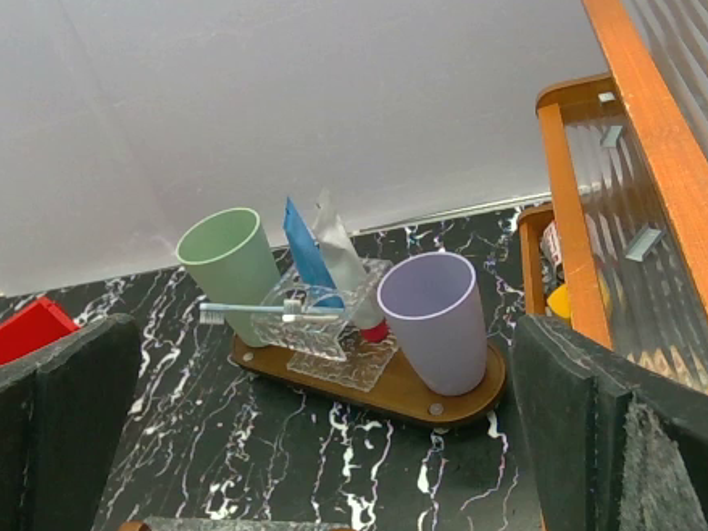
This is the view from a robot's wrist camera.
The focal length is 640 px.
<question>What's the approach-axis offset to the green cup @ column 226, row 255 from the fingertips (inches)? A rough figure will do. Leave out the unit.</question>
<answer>11</answer>
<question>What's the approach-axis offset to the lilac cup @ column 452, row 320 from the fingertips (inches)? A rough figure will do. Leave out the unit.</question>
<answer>7</answer>
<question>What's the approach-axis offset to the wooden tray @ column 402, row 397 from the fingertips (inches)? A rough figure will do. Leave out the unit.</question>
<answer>7</answer>
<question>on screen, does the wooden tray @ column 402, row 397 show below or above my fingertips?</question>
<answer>below</answer>
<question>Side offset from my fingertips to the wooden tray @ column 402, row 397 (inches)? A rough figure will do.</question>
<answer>right: 2</answer>
